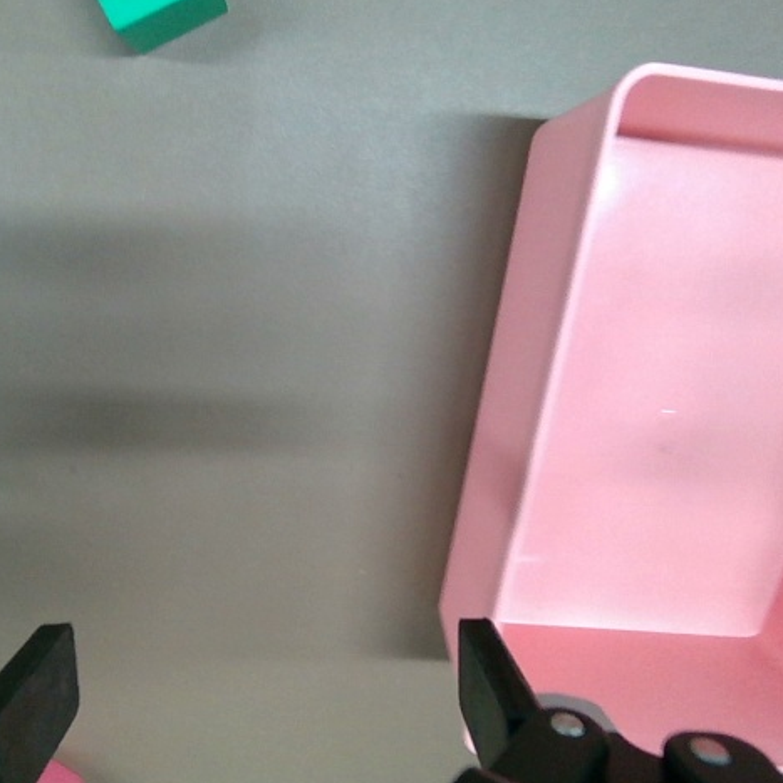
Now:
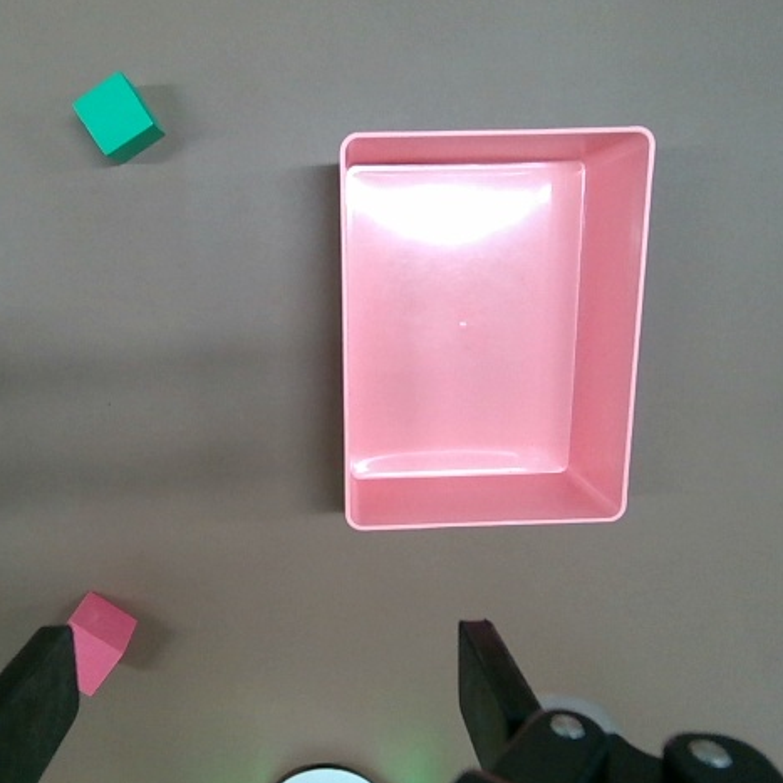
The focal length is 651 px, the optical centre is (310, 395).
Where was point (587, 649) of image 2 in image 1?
out of view
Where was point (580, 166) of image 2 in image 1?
out of view
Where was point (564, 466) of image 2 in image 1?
[755, 631]
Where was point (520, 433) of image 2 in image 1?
[706, 580]
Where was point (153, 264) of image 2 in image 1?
[174, 247]
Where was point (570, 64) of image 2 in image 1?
out of view
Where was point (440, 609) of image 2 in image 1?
out of view
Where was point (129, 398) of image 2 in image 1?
[107, 463]
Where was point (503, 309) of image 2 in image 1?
[734, 397]
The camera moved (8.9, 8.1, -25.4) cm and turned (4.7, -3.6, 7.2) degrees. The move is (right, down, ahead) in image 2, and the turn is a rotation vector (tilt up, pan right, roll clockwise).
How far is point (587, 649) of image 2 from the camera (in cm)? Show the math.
Same point in image 1: out of view, so can't triangulate
Estimated depth ≈ 70.0 cm
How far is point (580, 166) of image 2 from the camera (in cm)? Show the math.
Same point in image 1: out of view, so can't triangulate
Estimated depth ≈ 58.6 cm
